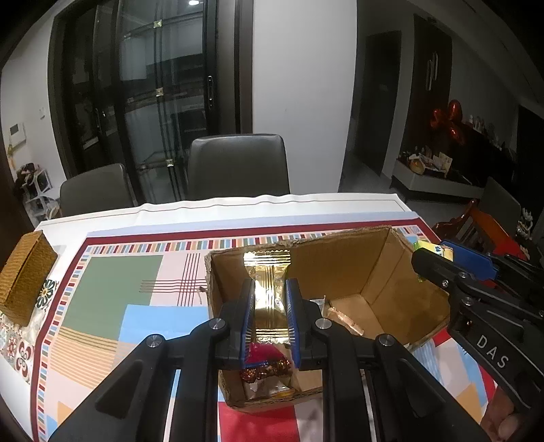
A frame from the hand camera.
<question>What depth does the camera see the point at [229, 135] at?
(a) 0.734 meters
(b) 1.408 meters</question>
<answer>a</answer>
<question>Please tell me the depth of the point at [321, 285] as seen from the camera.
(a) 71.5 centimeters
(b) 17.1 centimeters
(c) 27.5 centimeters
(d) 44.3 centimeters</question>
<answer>c</answer>
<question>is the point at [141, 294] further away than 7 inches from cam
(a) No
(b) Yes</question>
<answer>b</answer>
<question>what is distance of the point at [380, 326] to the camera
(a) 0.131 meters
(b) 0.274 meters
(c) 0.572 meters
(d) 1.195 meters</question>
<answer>b</answer>
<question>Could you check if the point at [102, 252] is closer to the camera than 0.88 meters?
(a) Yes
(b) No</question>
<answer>a</answer>
